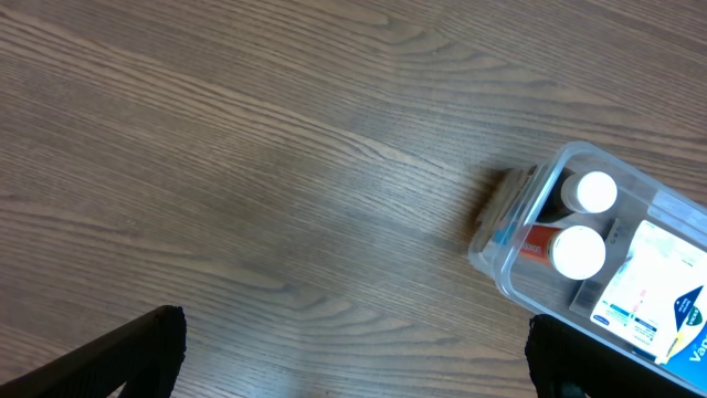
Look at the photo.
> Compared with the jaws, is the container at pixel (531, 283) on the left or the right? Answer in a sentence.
The answer is right.
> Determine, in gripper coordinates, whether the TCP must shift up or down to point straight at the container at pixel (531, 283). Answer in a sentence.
To aim directly at the container at pixel (531, 283), the end effector must shift, in its own frame, down.
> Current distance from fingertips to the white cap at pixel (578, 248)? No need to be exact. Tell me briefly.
Around 19 centimetres to the white cap at pixel (578, 248).
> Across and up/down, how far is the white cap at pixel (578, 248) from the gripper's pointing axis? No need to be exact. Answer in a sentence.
The sideways and vertical offset from the gripper's axis to the white cap at pixel (578, 248) is 14 centimetres to the right and 5 centimetres down.
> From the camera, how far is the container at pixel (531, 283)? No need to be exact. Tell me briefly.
37 centimetres from the camera.
